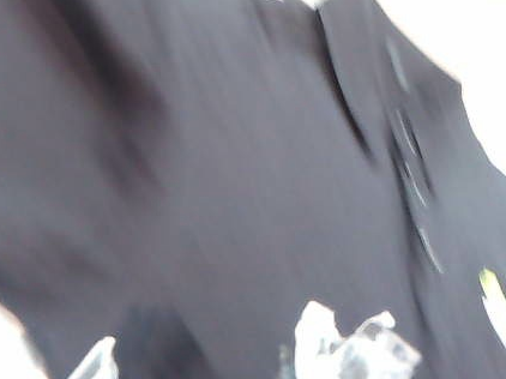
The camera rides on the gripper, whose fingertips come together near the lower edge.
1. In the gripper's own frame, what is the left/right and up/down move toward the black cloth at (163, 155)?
Left 3.0 cm, down 4.0 cm
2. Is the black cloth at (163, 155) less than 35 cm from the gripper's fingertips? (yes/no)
Yes
